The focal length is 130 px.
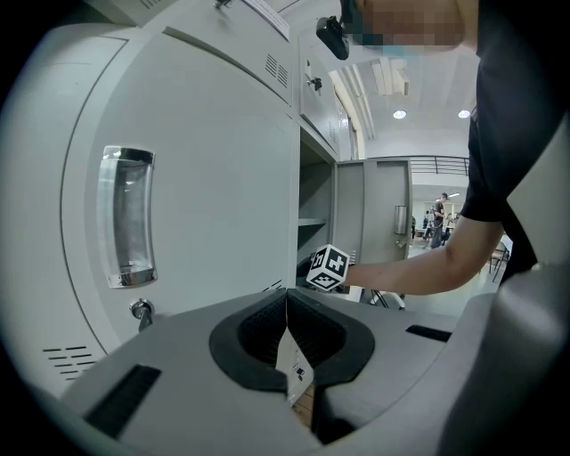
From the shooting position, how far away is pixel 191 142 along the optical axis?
3.88 inches

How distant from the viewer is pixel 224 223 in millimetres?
139

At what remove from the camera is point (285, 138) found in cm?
21.4

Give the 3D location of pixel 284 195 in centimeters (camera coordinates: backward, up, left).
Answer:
(-22.5, 5.4, 0.2)

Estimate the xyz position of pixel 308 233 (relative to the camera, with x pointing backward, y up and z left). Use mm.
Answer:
(-588, -31, -101)

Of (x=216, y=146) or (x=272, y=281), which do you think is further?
(x=272, y=281)

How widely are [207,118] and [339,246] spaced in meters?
0.496

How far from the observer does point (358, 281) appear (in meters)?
0.306

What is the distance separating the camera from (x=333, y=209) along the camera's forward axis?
1.531 ft

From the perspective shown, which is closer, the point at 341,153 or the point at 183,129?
the point at 183,129

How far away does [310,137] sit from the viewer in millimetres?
290

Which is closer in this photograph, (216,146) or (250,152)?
(216,146)

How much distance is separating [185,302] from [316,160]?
1.705ft

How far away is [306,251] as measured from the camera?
1.972ft

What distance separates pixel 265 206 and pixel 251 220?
33mm

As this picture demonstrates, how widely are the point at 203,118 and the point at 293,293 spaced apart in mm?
183

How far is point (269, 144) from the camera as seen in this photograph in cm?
18.4
